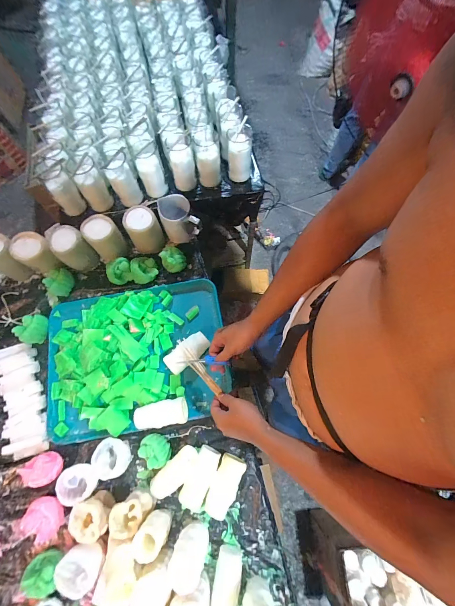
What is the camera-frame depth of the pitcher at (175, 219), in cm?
74.7
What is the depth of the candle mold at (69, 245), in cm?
70.1
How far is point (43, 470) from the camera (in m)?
0.56
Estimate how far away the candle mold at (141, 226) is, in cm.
74.0
